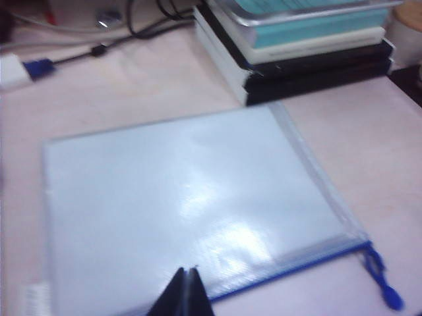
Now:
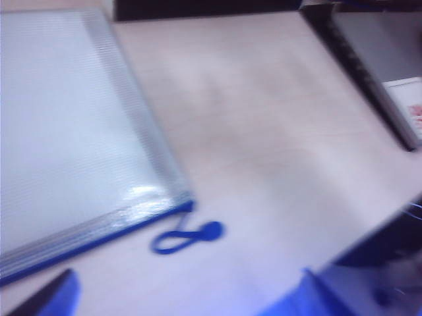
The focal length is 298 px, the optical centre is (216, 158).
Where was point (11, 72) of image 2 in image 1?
[185, 152]
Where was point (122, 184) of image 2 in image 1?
[267, 225]
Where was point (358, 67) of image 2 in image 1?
out of view
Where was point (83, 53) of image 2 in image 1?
[225, 134]
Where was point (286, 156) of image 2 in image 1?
[394, 199]
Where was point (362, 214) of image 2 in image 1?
out of view
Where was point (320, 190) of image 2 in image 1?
out of view
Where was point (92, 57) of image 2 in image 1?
[231, 136]
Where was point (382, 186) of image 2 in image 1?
out of view
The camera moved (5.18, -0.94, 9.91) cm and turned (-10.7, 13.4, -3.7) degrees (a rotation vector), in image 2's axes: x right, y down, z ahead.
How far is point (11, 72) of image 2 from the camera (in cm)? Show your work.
In image 1: (185, 152)
Lens distortion: small
Without the rotation = (185, 152) rotated by (10.7, -13.4, 3.7) degrees = (112, 89)
Parallax in x = 112 − 11 = 101 px
Pixels from centre = 112 − 216 = -104 px
Depth = (focal length × move right − pixels from centre × move ahead) / parallax = (298 × 5.18 − (-104) × 9.91) / 101 = (1543.64 − (-1030.64)) / 101 = 2574.28 / 101 = 25.5 cm
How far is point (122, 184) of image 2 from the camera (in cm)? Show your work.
In image 1: (267, 225)
Lens distortion: small
Without the rotation = (267, 225) rotated by (10.7, -13.4, 3.7) degrees = (194, 168)
Parallax in x = 194 − 122 = 72 px
Pixels from centre = 194 − 216 = -22 px
Depth = (focal length × move right − pixels from centre × move ahead) / parallax = (298 × 5.18 − (-22) × 9.91) / 72 = (1543.64 − (-218.02)) / 72 = 1761.66 / 72 = 24.5 cm
